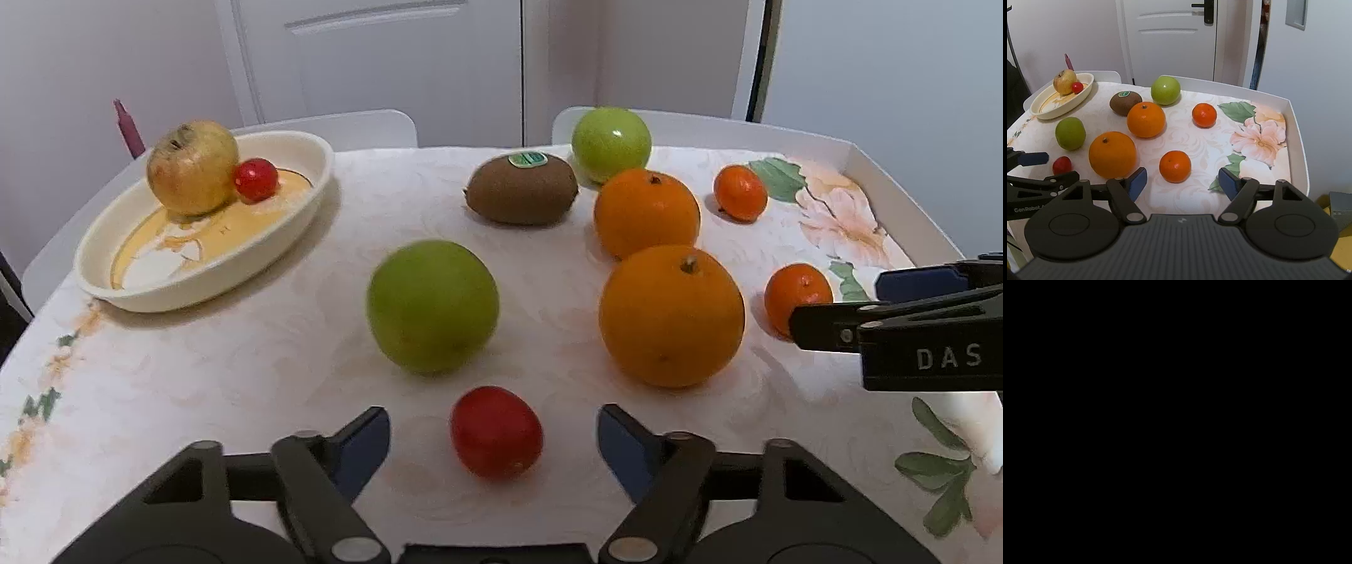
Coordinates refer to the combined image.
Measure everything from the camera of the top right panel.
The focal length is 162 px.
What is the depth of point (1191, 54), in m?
1.11
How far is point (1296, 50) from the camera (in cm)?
23.9
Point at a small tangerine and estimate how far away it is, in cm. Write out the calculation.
Location: (1175, 166)
Opposite edges: (1175, 150), (1175, 183)
Size in the image = 183 - 150 = 33 px
Actual size ~ 3.7 cm
Depth = focal length * actual size / size in the image = 162 * 3.7 / 33 = 18.2 cm
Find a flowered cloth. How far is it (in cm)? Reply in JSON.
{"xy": [1258, 137], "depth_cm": 23.5}
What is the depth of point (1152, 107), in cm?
22.7
